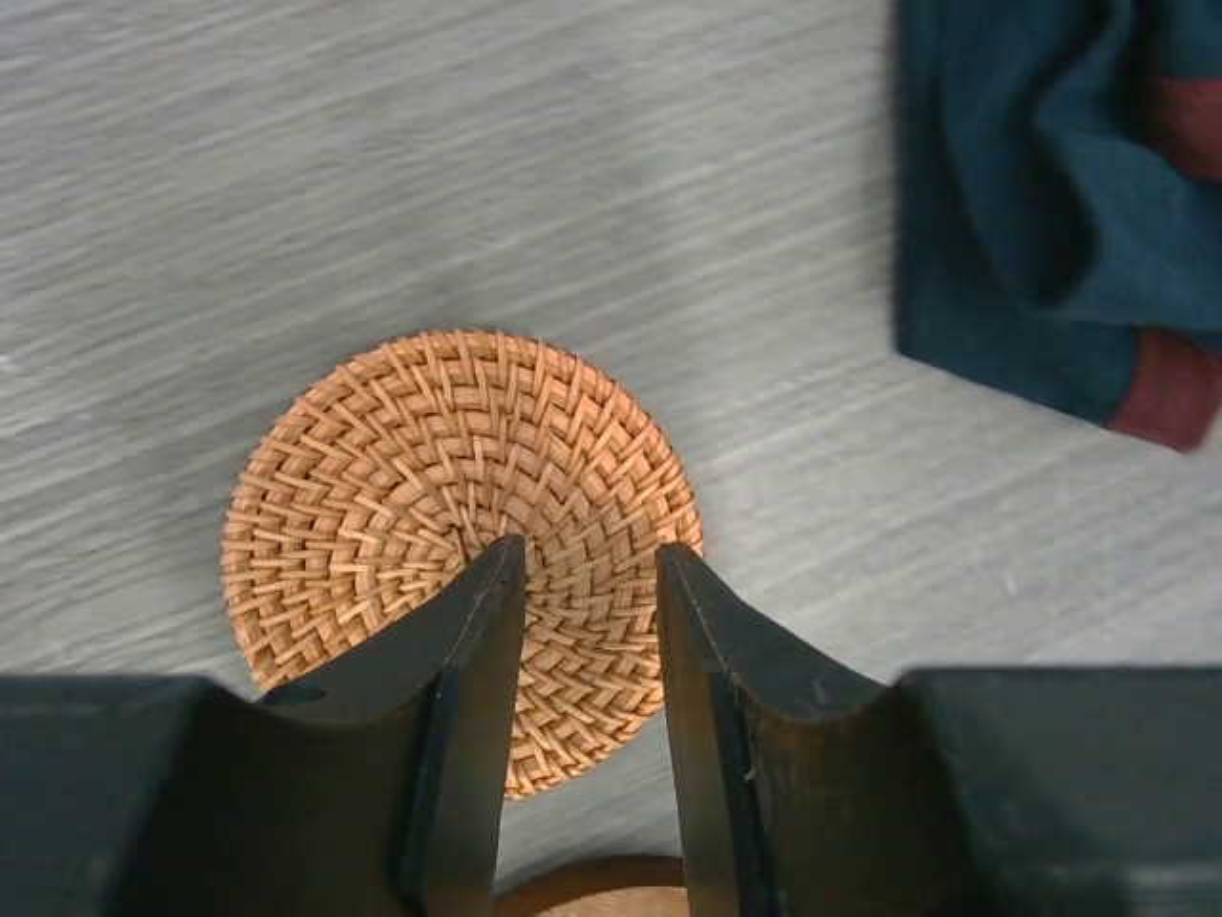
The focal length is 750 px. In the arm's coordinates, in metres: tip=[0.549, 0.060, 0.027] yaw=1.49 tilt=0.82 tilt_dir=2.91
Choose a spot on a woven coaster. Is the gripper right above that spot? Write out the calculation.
Woven coaster: at (451, 440)
Where the gripper would land: (589, 556)
Error right in the picture ≈ -0.027 m
Error up in the picture ≈ 0.024 m
Picture right, in the arm's axes = (cos(yaw), sin(yaw)) = (cos(1.49), sin(1.49)) = (0.081, 0.997)
Picture up, in the arm's axes = (-sin(yaw), cos(yaw)) = (-0.997, 0.081)
Move = error right × picture right + error up × picture up = -0.027 × (0.081, 0.997) + 0.024 × (-0.997, 0.081) = (-0.026, -0.025) m
Target = tip + move = (0.549, 0.060) + (-0.026, -0.025) = (0.523, 0.035) m
Length of the move = √((-0.026)² + (-0.025)²) = 0.036 m
Lined up (within 0.02 m)? 0.036 ≥ 0.02, so no
